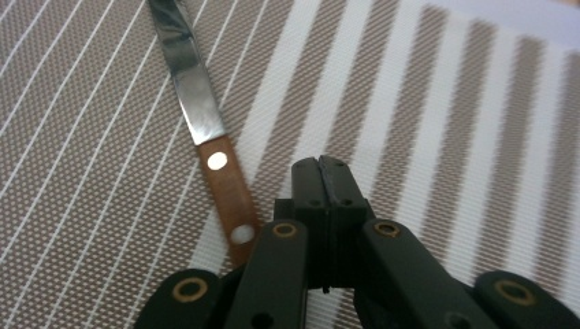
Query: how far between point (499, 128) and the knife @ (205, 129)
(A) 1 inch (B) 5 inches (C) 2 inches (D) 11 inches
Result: B
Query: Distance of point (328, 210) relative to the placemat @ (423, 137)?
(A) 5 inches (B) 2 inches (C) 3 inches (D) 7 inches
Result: C
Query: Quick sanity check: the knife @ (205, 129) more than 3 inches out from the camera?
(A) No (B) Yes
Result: B
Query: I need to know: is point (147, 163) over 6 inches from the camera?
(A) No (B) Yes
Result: A
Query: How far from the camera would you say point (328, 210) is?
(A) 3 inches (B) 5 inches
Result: A
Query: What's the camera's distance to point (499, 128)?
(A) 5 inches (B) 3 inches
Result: A
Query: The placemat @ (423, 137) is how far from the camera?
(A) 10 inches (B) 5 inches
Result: B
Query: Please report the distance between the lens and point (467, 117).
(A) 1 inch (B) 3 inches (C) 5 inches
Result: C
